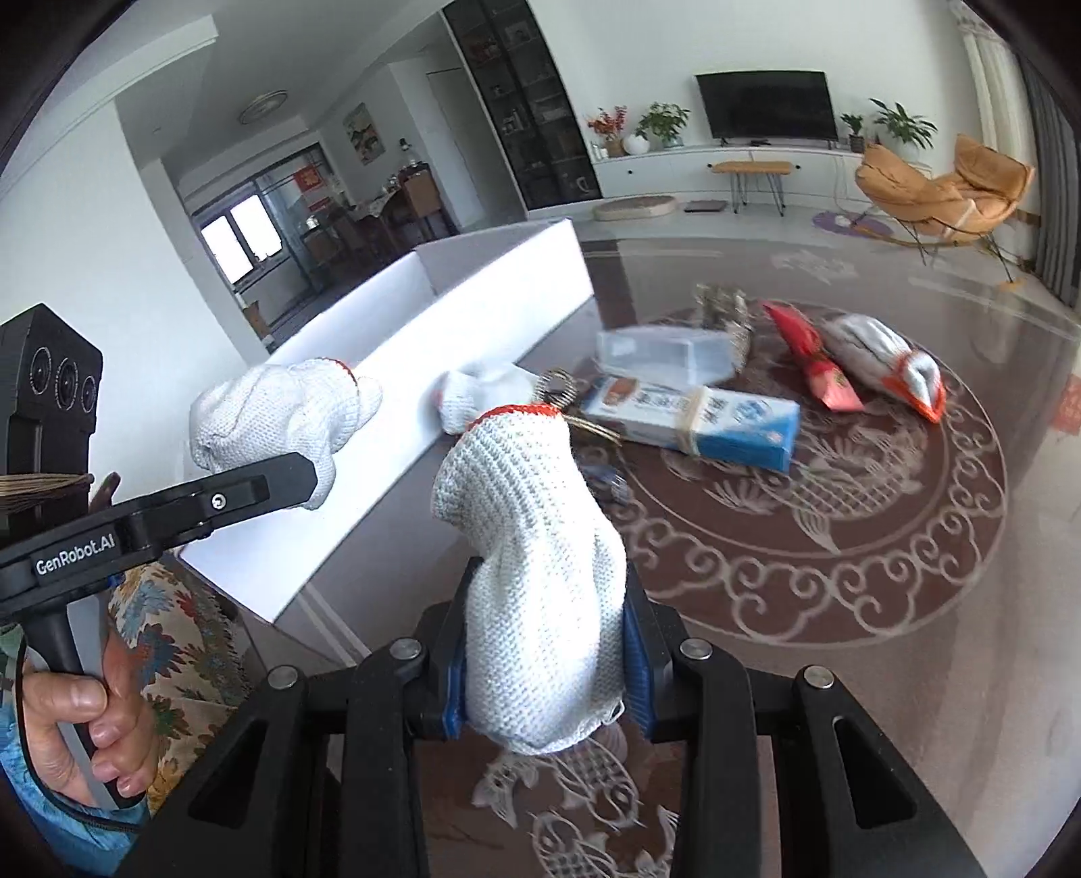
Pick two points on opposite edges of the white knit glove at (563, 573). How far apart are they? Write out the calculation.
True size ≈ 4.0 cm
Endpoints: (469, 589), (625, 563)
Apparent size = sqrt((625 - 469)^2 + (589 - 563)^2) = 158 px
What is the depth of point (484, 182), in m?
4.125
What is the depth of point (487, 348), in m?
0.381
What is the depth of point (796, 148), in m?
1.715
